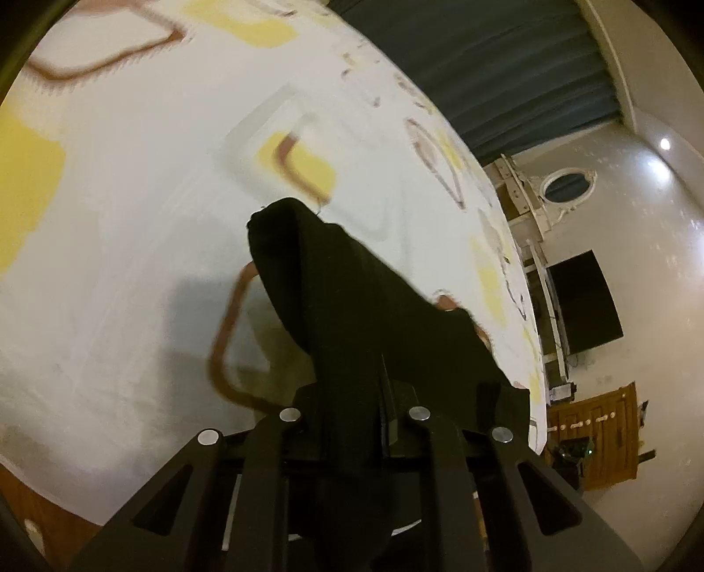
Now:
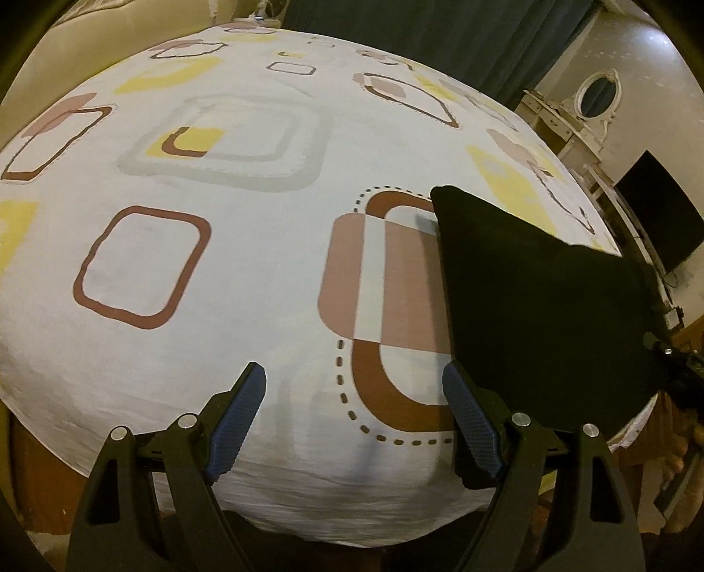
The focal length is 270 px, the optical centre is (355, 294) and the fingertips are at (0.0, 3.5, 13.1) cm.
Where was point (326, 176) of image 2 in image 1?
[416, 274]
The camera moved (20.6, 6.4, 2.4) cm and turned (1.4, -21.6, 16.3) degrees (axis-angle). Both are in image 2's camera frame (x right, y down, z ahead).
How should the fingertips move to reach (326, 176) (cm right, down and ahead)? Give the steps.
Match in image 1: (416, 274)
Lens distortion: small
With the camera's turn undone = (416, 274) rotated by (-1.4, 21.6, -16.3) degrees = (528, 242)
Disparity in x = 528 − 326 = 202 px
Pixels from centre = 528 − 355 = 173 px
Depth = (focal length × move right − pixels from centre × move ahead) ÷ disparity = (270 × 20.6 − 173 × 2.4) ÷ 202 = (5562 − 415.2) ÷ 202 = 5146.8 ÷ 202 = 25.5 cm
Right of the camera ≈ -2.9 cm
Down from the camera ≈ -11.9 cm
Offset = (right, down, depth) − fingertips = (-2.9, -11.9, 25.5) − (0.0, 3.5, 13.1) = (-2.9, -15.4, 12.4) cm
If I closed now, would that point be between the fingertips? no
